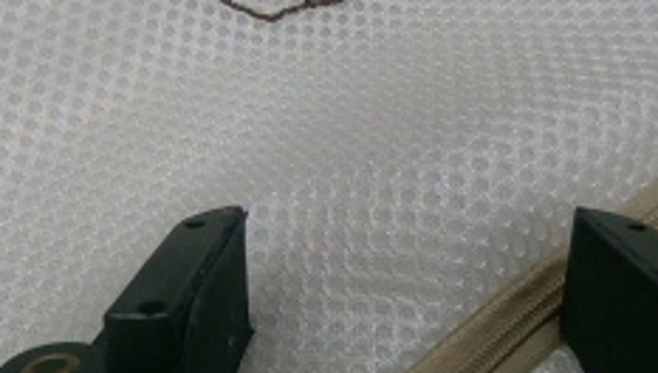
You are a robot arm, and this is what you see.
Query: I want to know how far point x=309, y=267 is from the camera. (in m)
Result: 0.096 m
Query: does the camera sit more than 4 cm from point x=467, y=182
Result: Yes
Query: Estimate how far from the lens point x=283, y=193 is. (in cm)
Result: 10.4 cm
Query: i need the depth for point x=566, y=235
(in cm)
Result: 9.6 cm
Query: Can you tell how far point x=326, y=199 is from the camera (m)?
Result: 0.101 m
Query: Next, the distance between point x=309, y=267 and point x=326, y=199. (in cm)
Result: 1.2 cm
